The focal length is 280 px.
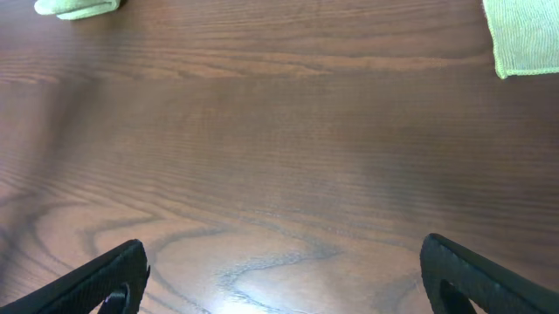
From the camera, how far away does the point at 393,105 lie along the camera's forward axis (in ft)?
0.888

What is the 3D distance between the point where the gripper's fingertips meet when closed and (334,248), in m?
0.165

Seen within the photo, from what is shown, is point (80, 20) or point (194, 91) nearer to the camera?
point (194, 91)

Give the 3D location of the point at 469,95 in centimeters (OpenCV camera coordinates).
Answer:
(17.2, -5.4, 25.1)

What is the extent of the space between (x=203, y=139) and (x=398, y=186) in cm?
21.2

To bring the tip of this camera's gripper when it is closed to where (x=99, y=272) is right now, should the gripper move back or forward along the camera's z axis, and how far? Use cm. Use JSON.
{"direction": "back", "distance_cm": 2.2}

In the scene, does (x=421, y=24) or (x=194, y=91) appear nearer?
(x=421, y=24)

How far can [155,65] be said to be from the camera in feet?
1.306

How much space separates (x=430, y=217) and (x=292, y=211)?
117 millimetres

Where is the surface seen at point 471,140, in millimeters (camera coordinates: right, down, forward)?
(165, -13, 238)

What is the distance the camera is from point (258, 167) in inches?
11.58

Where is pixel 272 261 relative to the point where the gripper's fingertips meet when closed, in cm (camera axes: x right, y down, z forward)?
(-0.3, 6.1, 16.3)

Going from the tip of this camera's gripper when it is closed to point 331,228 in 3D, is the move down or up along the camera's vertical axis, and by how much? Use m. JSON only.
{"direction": "down", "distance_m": 0.029}

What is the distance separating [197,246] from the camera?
286 mm

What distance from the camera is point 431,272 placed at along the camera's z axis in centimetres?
8.9

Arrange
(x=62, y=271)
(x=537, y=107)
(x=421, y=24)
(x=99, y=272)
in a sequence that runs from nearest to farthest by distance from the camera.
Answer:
(x=99, y=272), (x=537, y=107), (x=421, y=24), (x=62, y=271)

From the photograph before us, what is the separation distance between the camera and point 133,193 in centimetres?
33.4

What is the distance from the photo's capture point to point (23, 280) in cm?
34.2

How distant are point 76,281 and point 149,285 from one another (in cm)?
25.8

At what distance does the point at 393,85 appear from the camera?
0.911 ft

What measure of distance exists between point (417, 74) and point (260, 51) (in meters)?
0.179

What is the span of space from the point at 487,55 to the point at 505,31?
24 millimetres

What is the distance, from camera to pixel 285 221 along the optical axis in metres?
0.266

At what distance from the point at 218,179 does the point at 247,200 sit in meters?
0.042

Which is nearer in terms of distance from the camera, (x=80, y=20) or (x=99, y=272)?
(x=99, y=272)

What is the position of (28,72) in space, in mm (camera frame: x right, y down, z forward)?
(-443, -148, 501)

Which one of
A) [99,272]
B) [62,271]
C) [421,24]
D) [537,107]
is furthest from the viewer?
[62,271]
